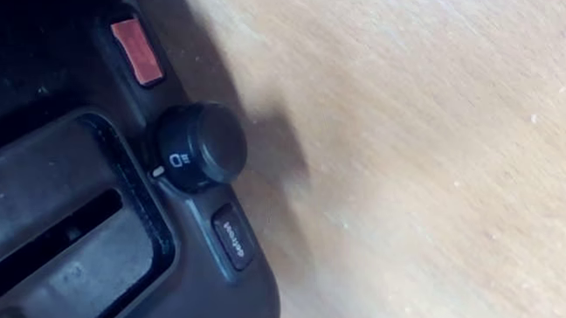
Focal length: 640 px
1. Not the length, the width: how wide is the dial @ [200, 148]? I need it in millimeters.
37
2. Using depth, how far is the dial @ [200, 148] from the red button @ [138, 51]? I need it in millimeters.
49
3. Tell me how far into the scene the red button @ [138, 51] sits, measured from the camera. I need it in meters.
0.261
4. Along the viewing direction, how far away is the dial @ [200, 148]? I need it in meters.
0.251
